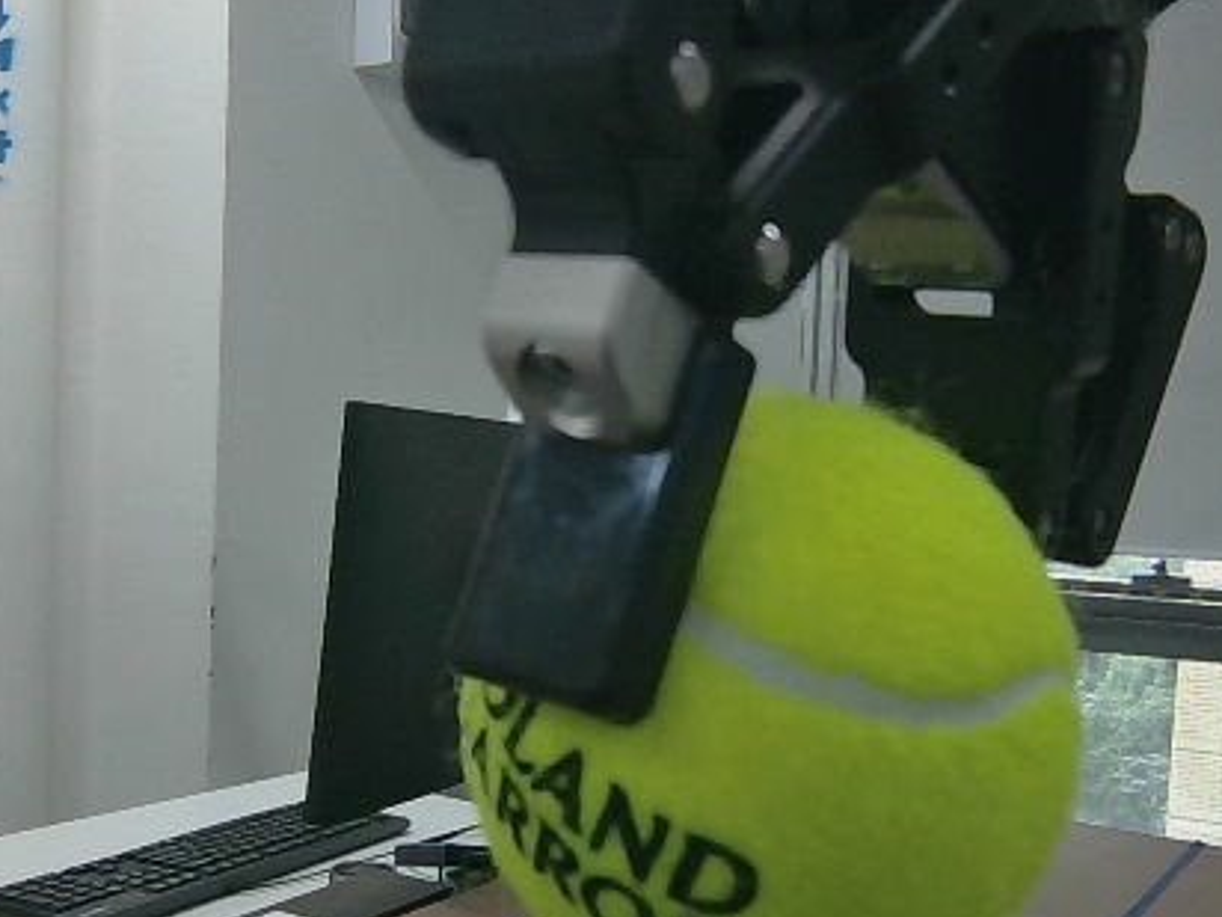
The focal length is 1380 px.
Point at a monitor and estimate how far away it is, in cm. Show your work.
Pixel: (416, 467)
Edges: (374, 807), (432, 413)
Apparent size = √((432 − 374)² + (807 − 413)²) = 398 px
True size ≈ 31.6 cm
Depth = focal length × true size ÷ apparent size = 1380 × 31.6 ÷ 398 = 109.6 cm
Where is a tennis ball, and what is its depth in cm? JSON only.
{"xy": [831, 811], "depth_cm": 13.5}
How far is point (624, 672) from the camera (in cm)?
13.2
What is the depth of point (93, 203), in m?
2.48
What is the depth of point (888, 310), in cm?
20.7
